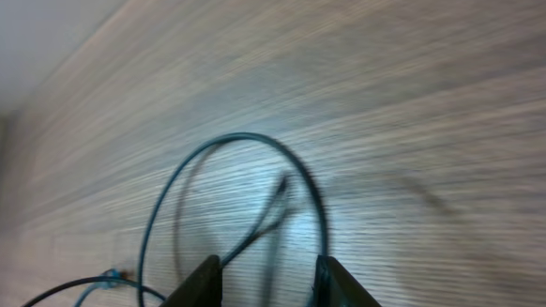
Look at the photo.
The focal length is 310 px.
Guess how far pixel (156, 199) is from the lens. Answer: That's 24.5cm.
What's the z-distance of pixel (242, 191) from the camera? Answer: 18.7cm.
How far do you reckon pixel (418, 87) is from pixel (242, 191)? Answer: About 11.1cm.
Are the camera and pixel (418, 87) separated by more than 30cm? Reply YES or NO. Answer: NO
